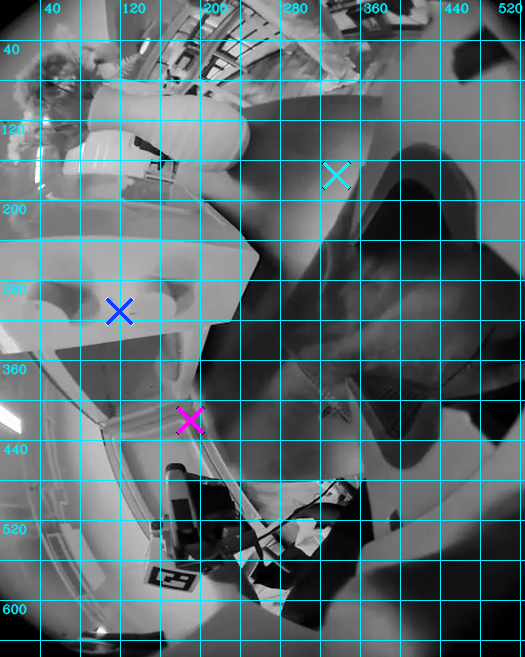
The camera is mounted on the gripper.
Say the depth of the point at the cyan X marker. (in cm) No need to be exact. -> 10 centimeters
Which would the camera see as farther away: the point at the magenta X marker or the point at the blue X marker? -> the point at the magenta X marker
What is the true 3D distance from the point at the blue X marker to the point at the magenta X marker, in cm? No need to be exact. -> 39 centimeters
